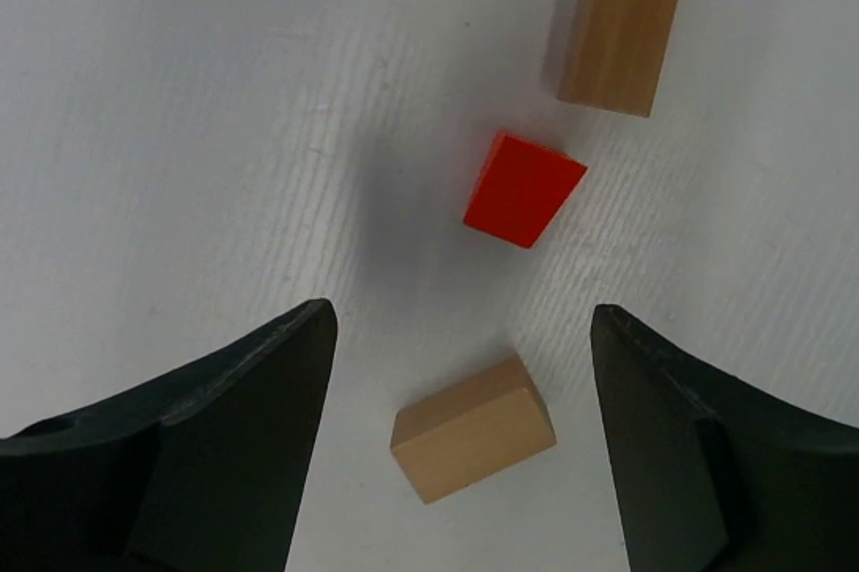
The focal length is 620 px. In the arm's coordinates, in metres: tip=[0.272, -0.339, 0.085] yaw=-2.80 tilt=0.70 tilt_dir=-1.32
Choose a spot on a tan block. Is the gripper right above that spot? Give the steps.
Tan block: pixel (483, 424)
Where the gripper would land: (456, 263)
Offset right in the picture ≈ 0.008 m
Offset up in the picture ≈ -0.049 m
Picture right, in the arm's axes = (cos(yaw), sin(yaw)) = (cos(-2.80), sin(-2.80)) = (-0.942, -0.335)
Picture up, in the arm's axes = (-sin(yaw), cos(yaw)) = (0.335, -0.942)
Move = offset right × picture right + offset up × picture up = 0.008 × (-0.942, -0.335) + (-0.049) × (0.335, -0.942) = (-0.024, 0.043) m
Target = tip + move = (0.272, -0.339) + (-0.024, 0.043) = (0.248, -0.296) m
Length of the move = √((-0.024)² + 0.043²) = 0.049 m
Lined up (within 0.02 m)? 0.049 ≥ 0.02, so no
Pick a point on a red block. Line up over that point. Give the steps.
Red block: pixel (525, 182)
Where the gripper would land: (456, 263)
Offset right in the picture ≈ 0.020 m
Offset up in the picture ≈ 0.029 m
Picture right, in the arm's axes = (cos(yaw), sin(yaw)) = (cos(-2.80), sin(-2.80)) = (-0.942, -0.335)
Picture up, in the arm's axes = (-sin(yaw), cos(yaw)) = (0.335, -0.942)
Move = offset right × picture right + offset up × picture up = 0.020 × (-0.942, -0.335) + 0.029 × (0.335, -0.942) = (-0.009, -0.034) m
Target = tip + move = (0.272, -0.339) + (-0.009, -0.034) = (0.263, -0.373) m
Length of the move = √((-0.009)² + (-0.034)²) = 0.035 m
Already lined up (within 0.02 m)? 0.035 ≥ 0.02, so no
